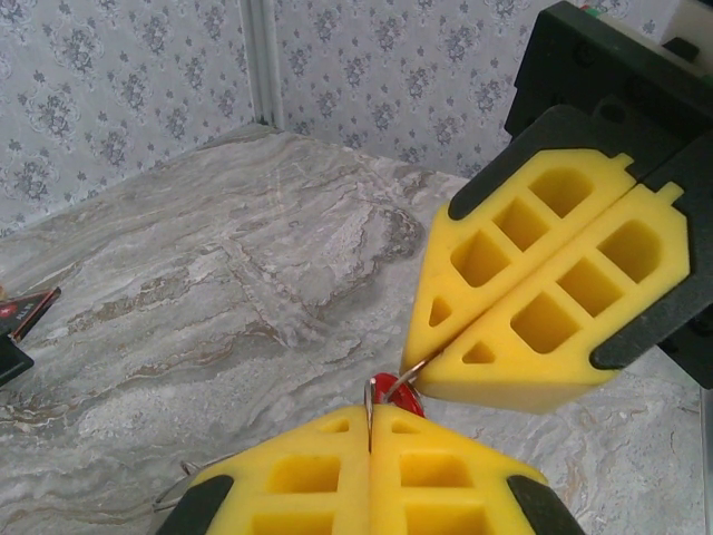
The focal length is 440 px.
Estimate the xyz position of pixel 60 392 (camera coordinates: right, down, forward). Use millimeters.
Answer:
(-240, 99, 344)

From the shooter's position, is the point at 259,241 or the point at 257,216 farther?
the point at 257,216

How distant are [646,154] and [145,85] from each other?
0.705m

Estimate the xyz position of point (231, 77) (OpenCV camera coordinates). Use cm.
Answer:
(-23.3, -33.9, 77.3)

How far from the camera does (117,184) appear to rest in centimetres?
64.3

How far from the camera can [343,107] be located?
0.787m

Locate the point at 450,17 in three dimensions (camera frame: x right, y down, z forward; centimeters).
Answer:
(12.7, -35.9, 62.0)

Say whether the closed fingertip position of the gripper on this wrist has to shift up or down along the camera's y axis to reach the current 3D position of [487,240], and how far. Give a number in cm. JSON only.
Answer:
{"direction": "up", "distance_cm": 4.1}

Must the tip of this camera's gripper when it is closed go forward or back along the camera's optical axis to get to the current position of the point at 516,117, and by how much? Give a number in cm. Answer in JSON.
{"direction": "forward", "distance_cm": 5.0}

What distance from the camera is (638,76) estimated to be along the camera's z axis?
9.9 centimetres

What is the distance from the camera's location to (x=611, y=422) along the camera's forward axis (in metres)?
0.334

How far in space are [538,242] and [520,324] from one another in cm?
1.9

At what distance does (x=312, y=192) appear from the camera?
60.5 centimetres

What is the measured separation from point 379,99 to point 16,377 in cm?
62.5

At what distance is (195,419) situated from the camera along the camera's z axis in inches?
12.95

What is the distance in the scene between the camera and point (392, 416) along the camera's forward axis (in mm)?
84

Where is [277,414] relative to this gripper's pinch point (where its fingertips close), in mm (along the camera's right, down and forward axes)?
(-66, 77, 242)

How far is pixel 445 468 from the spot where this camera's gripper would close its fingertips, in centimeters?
2.5

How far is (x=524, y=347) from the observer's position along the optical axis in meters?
0.089

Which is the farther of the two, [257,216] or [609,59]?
[257,216]

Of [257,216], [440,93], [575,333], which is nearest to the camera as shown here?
[575,333]

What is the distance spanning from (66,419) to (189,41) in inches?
23.19

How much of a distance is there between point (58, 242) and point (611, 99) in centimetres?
57.0

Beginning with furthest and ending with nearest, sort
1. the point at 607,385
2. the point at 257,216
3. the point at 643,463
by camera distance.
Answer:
the point at 257,216 > the point at 607,385 > the point at 643,463

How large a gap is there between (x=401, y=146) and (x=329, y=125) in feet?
0.502

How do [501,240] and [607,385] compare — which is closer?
[501,240]

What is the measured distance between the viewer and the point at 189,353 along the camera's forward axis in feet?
1.242
